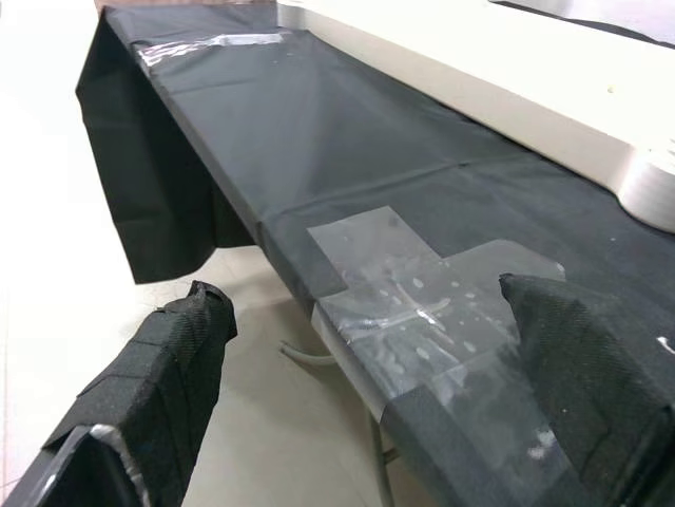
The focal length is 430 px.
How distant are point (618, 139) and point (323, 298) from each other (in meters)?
0.247

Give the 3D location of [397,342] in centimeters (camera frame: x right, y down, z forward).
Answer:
(2.2, 3.7, 18.5)

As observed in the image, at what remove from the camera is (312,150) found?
0.312 metres

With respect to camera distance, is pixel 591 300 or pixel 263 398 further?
pixel 263 398

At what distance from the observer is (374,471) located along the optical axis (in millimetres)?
754

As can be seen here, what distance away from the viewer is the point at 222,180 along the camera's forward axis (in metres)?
0.292

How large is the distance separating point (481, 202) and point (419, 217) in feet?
0.161

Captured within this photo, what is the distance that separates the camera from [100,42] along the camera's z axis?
62.5 centimetres

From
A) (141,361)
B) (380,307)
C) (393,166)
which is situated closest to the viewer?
(141,361)

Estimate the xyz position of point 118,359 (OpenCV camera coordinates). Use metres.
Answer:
(-0.038, 0.017, 0.071)

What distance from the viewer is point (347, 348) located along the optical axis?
7.30 inches

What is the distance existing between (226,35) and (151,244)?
19.54 inches

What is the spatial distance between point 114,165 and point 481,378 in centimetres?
75.4

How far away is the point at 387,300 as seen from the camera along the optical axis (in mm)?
204

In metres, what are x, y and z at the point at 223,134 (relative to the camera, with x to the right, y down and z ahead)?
(-0.093, -0.091, 0.322)

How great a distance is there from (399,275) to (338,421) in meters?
0.744

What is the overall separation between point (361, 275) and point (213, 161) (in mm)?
152

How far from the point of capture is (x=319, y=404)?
35.84 inches

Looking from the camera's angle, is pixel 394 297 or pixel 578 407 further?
pixel 394 297

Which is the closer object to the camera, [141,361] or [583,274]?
[141,361]

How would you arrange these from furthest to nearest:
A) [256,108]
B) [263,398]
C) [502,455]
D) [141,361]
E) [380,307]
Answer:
[263,398] → [256,108] → [380,307] → [502,455] → [141,361]

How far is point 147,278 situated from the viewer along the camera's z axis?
0.933m

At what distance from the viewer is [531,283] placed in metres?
0.093
